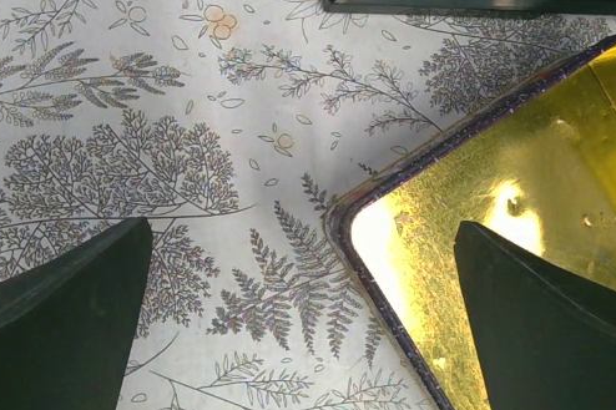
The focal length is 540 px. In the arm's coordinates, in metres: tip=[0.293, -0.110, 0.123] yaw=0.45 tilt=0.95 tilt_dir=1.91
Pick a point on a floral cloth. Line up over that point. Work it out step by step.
Floral cloth: pixel (74, 64)
Where the gripper would land: (272, 217)
Offset right in the image ~ -0.096 m
Offset up in the image ~ 0.073 m
Image right, in the arm's axes = (cos(yaw), sin(yaw)) = (cos(0.45), sin(0.45)) = (0.900, 0.435)
Image up, in the arm's axes = (-sin(yaw), cos(yaw)) = (-0.435, 0.900)
Move = offset right * image right + offset up * image up = -0.096 * (0.900, 0.435) + 0.073 * (-0.435, 0.900) = (-0.118, 0.024) m
New position = tip + move = (0.293, -0.110) + (-0.118, 0.024) = (0.175, -0.086) m
Distance to move = sqrt((-0.118)**2 + 0.024**2) = 0.120 m
Lined up before the move (within 0.02 m)? 0.120 >= 0.02, so no
